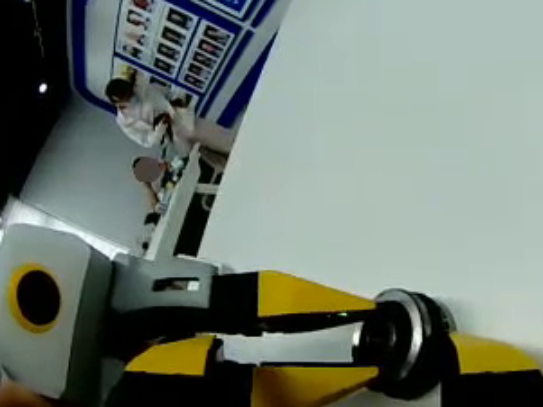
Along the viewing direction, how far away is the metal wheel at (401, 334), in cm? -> approximately 12.6 cm
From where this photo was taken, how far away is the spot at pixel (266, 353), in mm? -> approximately 273 mm
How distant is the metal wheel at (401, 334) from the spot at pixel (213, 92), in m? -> approximately 3.615 m
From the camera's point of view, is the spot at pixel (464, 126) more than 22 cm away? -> no
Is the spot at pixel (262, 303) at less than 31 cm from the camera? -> yes
